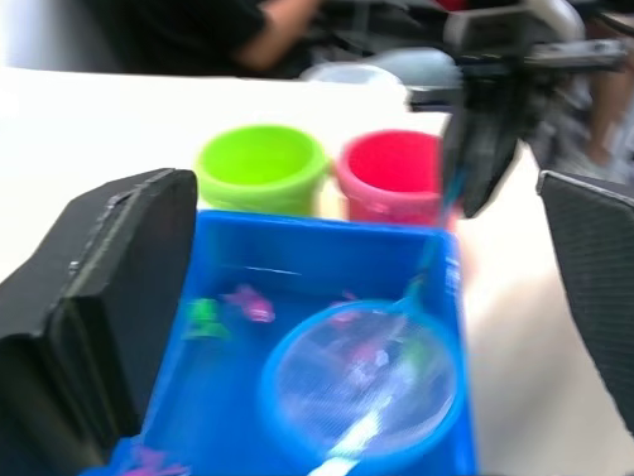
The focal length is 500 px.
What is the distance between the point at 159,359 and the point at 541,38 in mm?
232

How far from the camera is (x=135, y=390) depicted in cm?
7.0

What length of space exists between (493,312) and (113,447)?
0.35 metres

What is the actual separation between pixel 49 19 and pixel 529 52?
79.2 cm

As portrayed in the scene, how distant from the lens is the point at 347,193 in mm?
381

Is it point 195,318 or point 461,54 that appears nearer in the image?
point 461,54

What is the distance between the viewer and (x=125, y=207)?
71 mm

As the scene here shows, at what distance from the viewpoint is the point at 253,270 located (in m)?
0.37

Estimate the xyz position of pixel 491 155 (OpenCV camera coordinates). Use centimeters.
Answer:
(9.2, -4.3, 25.5)

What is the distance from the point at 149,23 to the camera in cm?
89.5

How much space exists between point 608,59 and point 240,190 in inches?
9.56

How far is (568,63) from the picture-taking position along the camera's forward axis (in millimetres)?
228

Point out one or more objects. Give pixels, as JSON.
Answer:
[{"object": "clear cup", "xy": [350, 71]}]

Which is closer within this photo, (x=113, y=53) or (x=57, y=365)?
(x=57, y=365)

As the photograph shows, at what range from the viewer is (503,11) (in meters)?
0.22

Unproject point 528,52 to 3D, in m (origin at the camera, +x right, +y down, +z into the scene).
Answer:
(0.101, -0.089, 0.228)

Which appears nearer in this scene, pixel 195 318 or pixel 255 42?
pixel 195 318

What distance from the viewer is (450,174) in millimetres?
272
